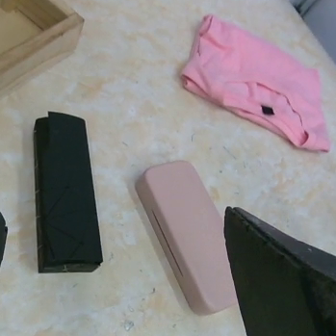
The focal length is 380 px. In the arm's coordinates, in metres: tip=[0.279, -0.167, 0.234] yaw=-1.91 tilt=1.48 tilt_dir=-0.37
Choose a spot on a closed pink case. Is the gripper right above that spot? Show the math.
Closed pink case: at (189, 234)
Spot straight below the gripper: (36, 330)
Error right in the image ≈ 0.140 m
Error up in the image ≈ 0.097 m
Image right, in the arm's axes = (cos(yaw), sin(yaw)) = (cos(-1.91), sin(-1.91)) = (-0.333, -0.943)
Image up, in the arm's axes = (-sin(yaw), cos(yaw)) = (0.943, -0.333)
Move = error right · image right + error up · image up = 0.140 · (-0.333, -0.943) + 0.097 · (0.943, -0.333) = (0.045, -0.164) m
New position = tip + move = (0.279, -0.167) + (0.045, -0.164) = (0.324, -0.331) m
Distance to move = √(0.045² + (-0.164)²) = 0.170 m
Lined up (within 0.02 m)? 0.170 ≥ 0.02, so no
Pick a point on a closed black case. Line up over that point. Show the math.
Closed black case: at (64, 190)
Spot straight below the gripper: (36, 330)
Error right in the image ≈ 0.006 m
Error up in the image ≈ 0.116 m
Image right, in the arm's axes = (cos(yaw), sin(yaw)) = (cos(-1.91), sin(-1.91)) = (-0.333, -0.943)
Image up, in the arm's axes = (-sin(yaw), cos(yaw)) = (0.943, -0.333)
Move = error right · image right + error up · image up = 0.006 · (-0.333, -0.943) + 0.116 · (0.943, -0.333) = (0.107, -0.044) m
New position = tip + move = (0.279, -0.167) + (0.107, -0.044) = (0.386, -0.211) m
Distance to move = √(0.107² + (-0.044)²) = 0.116 m
Lined up to begin with (within 0.02 m)? 0.116 ≥ 0.02, so no
